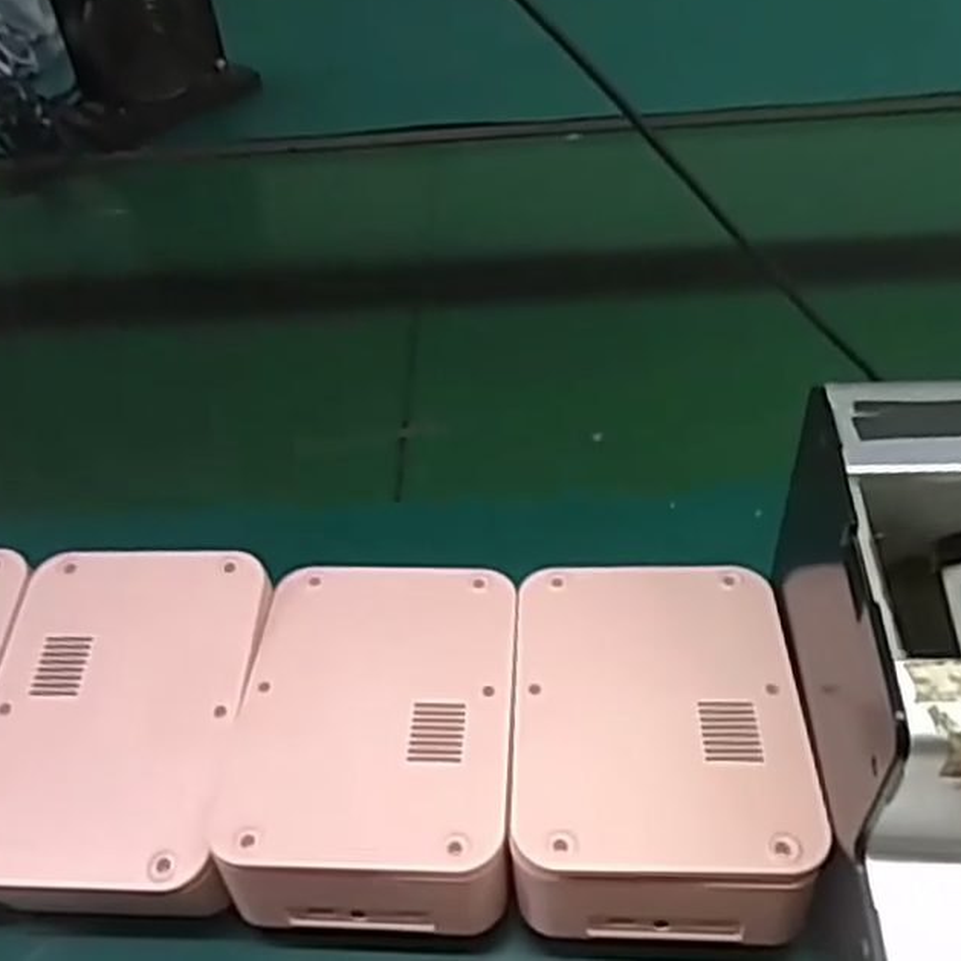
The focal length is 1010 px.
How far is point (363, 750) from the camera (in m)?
0.35
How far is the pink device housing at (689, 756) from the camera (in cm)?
36.8
